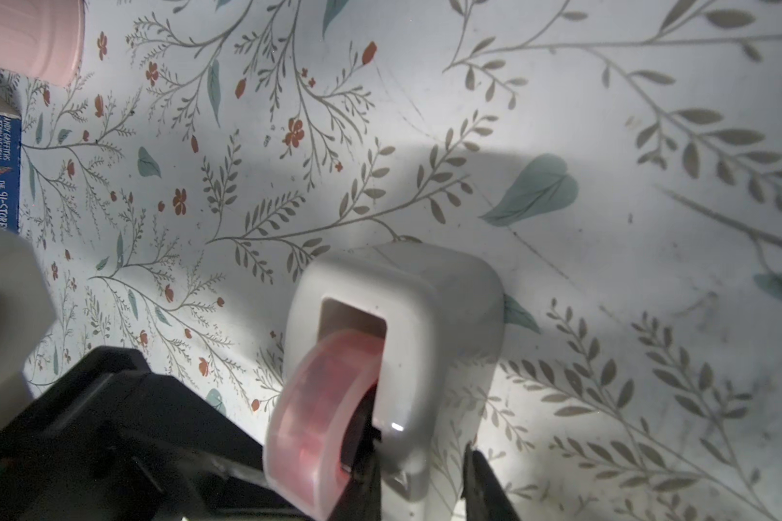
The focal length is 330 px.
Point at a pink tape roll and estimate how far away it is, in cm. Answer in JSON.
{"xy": [333, 379], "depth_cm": 8.5}
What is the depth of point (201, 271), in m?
0.205
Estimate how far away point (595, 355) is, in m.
0.106
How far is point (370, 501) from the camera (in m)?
0.079
